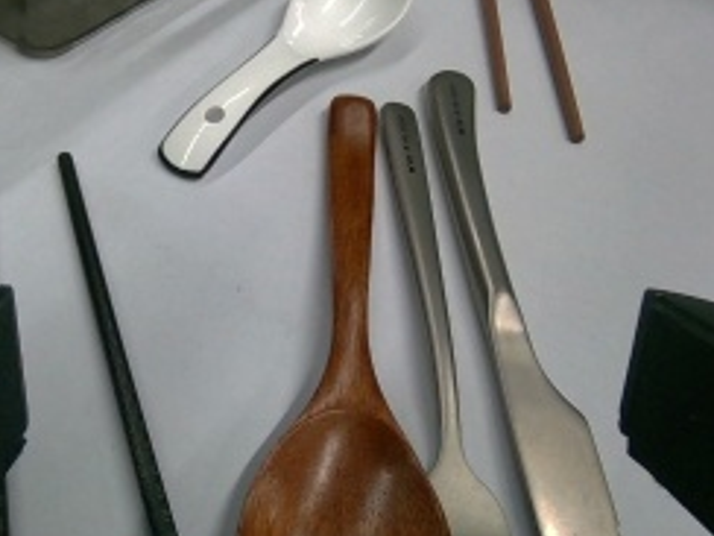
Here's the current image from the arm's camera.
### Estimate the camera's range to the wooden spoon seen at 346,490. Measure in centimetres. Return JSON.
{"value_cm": 12}

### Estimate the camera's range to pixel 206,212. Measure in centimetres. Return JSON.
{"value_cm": 18}

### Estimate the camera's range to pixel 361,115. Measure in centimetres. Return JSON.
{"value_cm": 21}

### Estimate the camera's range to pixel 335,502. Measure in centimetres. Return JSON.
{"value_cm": 12}

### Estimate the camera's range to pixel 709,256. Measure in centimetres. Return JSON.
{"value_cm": 22}

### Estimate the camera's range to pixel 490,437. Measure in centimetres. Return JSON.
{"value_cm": 16}

